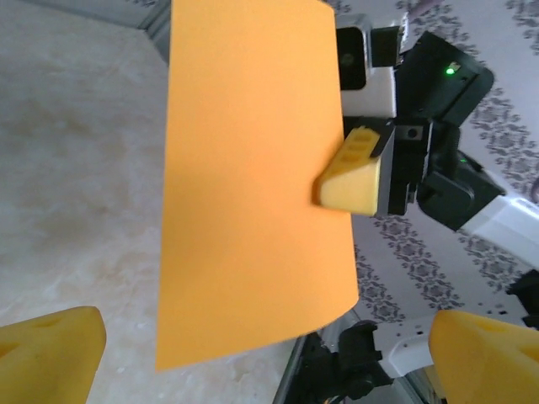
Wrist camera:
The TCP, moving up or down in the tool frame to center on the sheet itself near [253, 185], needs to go 1.3 cm up.
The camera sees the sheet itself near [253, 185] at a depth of 15.3 cm.
